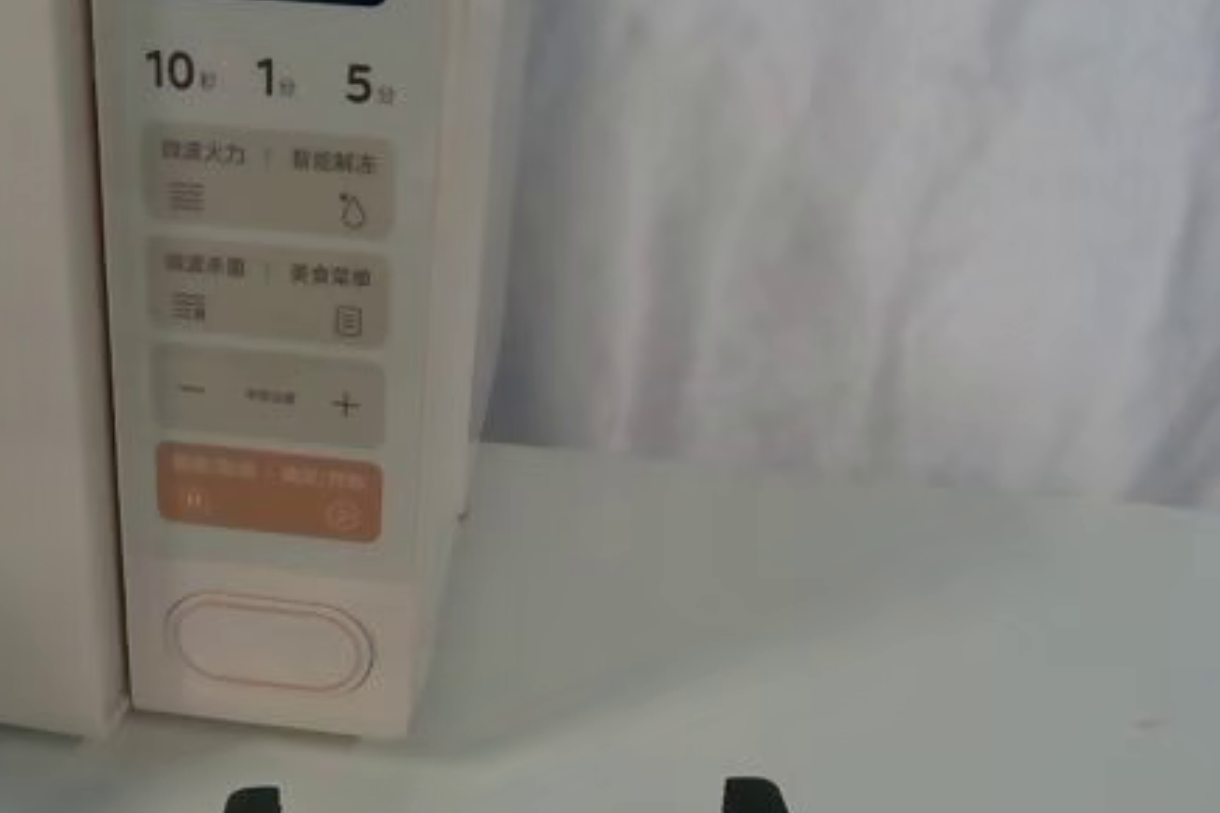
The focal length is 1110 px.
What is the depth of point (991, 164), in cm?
54.8
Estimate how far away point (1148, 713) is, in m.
0.373
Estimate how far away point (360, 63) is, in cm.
23.8
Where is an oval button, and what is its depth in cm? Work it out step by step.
Position in the image: (231, 637)
Edge pixels: (168, 631), (372, 655)
Span in the image = sqrt((372 - 168)^2 + (655 - 631)^2) = 205 px
Physical span: about 5.6 cm
Distance = focal length * physical span / span in the image = 1110 * 5.6 / 205 = 30.3 cm
